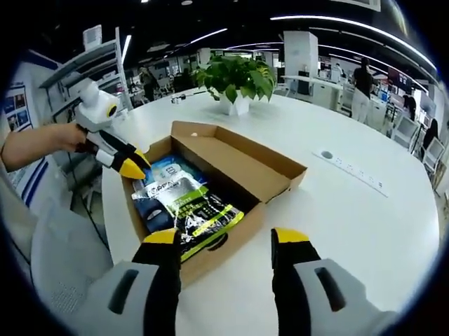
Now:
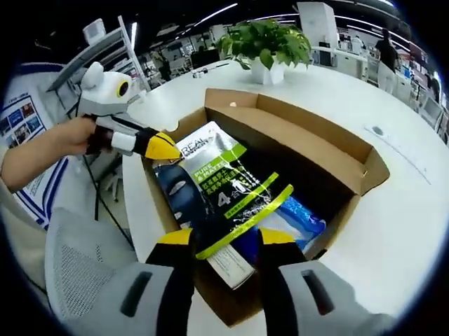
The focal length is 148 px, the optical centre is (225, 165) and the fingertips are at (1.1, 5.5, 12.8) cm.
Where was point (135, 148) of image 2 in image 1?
[113, 165]
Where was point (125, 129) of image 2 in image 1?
[108, 148]
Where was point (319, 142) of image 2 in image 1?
[259, 167]
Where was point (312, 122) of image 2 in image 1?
[258, 151]
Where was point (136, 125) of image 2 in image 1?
[118, 141]
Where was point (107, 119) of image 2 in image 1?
[96, 135]
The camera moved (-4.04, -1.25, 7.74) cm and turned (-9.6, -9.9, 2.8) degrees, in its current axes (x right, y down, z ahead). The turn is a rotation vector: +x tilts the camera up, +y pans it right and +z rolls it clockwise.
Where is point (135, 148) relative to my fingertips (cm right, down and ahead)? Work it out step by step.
In image 1: (113, 165)
Lens distortion: too large to triangulate
Depth ≈ 16.7 cm
Right of the camera ≈ -11.7 cm
Down from the camera ≈ -2.2 cm
Offset = (right, down, depth) - fingertips = (-11.7, -2.2, 16.7) - (1.1, 5.5, 12.8) = (-12.8, -7.7, 3.9) cm
Would the fingertips close on that exact spot? no
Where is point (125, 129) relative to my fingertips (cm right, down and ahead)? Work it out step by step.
In image 1: (108, 148)
Lens distortion: too large to triangulate
Depth ≈ 15.8 cm
Right of the camera ≈ -13.0 cm
Down from the camera ≈ -4.8 cm
Offset = (right, down, depth) - fingertips = (-13.0, -4.8, 15.8) - (1.1, 5.5, 12.8) = (-14.1, -10.3, 3.0) cm
Would the fingertips close on that exact spot? no
